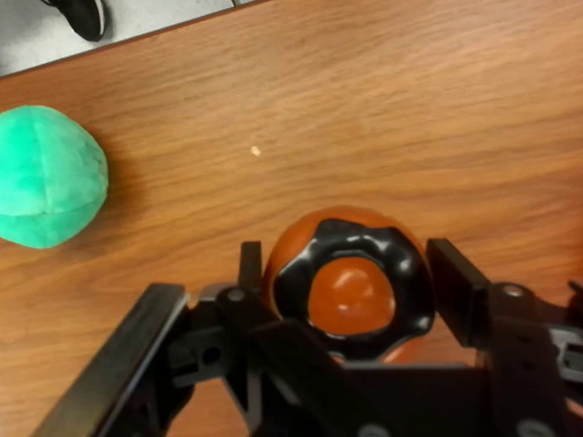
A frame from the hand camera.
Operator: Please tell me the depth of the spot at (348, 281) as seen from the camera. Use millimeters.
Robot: about 150 mm
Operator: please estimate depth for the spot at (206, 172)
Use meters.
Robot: about 0.238 m
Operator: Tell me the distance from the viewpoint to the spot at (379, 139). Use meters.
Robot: about 0.227 m
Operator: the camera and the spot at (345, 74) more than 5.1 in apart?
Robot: yes
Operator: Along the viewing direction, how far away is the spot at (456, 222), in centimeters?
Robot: about 22.6 cm
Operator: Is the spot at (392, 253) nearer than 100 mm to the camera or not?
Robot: no
